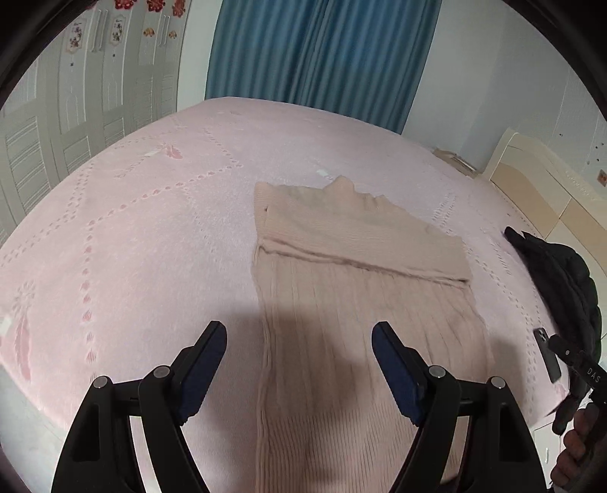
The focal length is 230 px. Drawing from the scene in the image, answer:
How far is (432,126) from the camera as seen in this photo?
64.01 inches

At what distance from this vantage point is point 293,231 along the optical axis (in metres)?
0.297

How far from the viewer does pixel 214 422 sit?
136 mm

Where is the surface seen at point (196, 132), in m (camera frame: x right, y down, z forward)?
(-0.296, -0.376, 0.553)

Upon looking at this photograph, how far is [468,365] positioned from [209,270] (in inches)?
12.49

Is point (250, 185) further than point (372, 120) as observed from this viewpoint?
No

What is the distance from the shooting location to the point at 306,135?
0.689 meters

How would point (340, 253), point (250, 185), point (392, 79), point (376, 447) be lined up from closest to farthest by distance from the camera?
point (376, 447)
point (340, 253)
point (250, 185)
point (392, 79)

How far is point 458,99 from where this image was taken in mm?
1367

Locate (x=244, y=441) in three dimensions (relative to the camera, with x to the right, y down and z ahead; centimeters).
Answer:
(-4.0, 12.9, 13.0)

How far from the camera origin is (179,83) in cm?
143.6

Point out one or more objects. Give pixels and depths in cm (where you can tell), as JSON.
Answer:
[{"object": "pink bed", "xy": [133, 235], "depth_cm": 24.6}, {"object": "beige knit sweater", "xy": [364, 303], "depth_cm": 23.7}, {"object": "blue curtain", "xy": [323, 57]}]

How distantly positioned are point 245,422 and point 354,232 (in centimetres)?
27.2

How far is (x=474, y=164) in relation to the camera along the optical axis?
155.8cm

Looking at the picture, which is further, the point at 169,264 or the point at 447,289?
the point at 447,289

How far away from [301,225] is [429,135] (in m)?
2.161

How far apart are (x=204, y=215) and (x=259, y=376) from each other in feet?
0.746

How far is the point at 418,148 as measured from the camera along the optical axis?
1.142 meters
